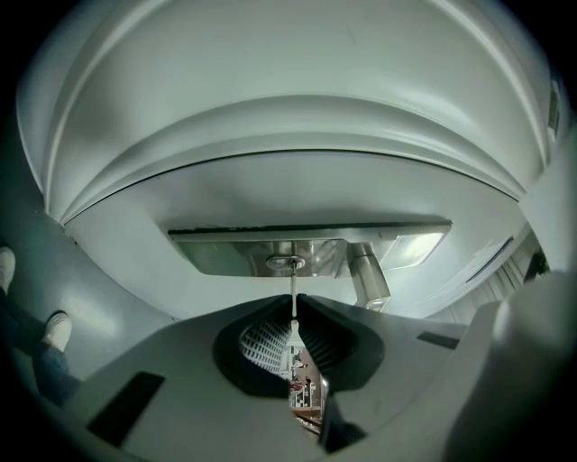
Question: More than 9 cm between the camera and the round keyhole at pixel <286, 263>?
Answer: yes

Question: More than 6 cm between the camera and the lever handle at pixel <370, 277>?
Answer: yes

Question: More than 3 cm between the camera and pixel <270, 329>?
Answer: yes

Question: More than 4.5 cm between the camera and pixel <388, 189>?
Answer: yes

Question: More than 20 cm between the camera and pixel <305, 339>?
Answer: no

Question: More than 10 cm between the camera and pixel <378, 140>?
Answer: no

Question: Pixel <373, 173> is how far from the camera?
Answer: 8.2 cm

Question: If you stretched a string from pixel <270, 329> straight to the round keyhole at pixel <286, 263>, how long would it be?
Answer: 6.9 cm

